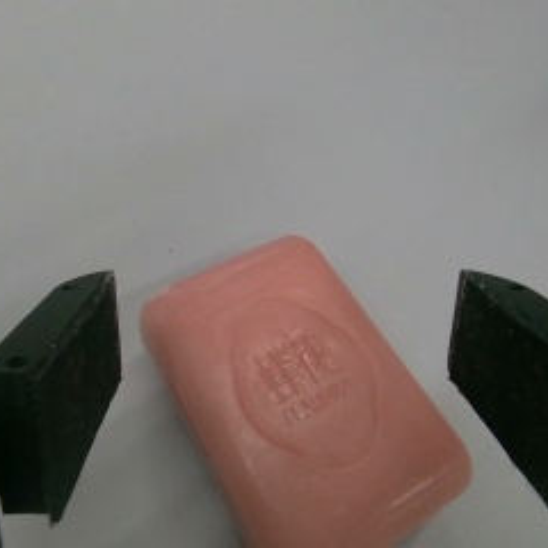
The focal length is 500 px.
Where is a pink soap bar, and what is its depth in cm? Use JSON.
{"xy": [332, 446], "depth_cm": 10.6}
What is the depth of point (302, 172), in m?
0.186
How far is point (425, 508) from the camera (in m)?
0.103
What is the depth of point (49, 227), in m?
0.165
